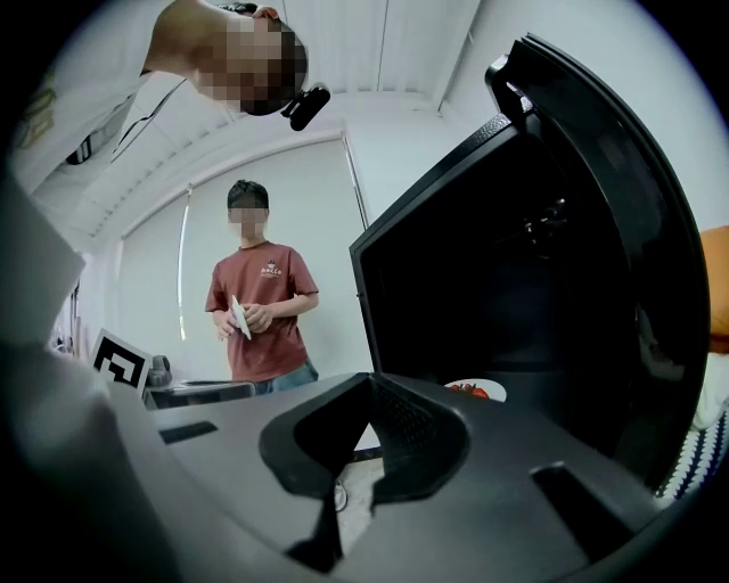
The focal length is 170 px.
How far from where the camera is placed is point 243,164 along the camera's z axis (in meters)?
1.19

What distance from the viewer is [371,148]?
105.1cm

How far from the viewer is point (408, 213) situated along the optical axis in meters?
0.20

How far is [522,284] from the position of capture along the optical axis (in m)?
0.32

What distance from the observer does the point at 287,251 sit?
0.72m

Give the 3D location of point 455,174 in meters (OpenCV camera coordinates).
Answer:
(0.087, -0.114, 0.143)

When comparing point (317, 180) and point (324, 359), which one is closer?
point (324, 359)

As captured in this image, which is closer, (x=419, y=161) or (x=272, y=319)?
(x=272, y=319)

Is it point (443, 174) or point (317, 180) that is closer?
point (443, 174)

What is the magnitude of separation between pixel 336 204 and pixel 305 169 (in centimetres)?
47.3

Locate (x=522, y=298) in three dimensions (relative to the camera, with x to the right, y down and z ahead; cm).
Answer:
(35.6, 2.3, 32.1)

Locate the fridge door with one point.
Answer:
[622,228]

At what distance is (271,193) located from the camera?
1173 millimetres

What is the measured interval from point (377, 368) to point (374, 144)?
4.728 feet

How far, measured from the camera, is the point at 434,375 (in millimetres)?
369

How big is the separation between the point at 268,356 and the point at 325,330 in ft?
1.64

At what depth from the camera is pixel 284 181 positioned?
119.5 centimetres

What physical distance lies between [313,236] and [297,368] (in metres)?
0.87
